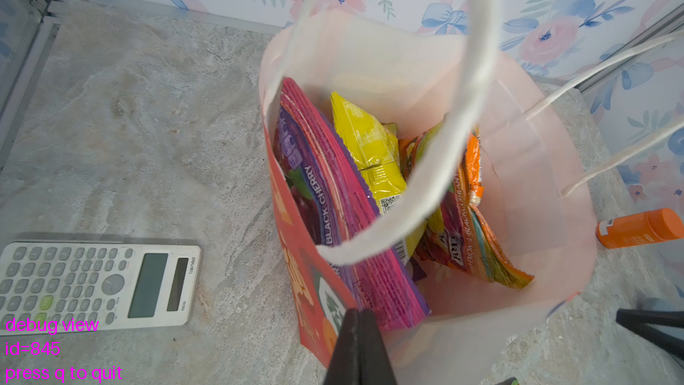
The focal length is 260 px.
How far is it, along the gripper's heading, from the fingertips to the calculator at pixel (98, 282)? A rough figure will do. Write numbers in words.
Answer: one hundred thirty millimetres
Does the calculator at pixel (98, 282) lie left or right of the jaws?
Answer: left
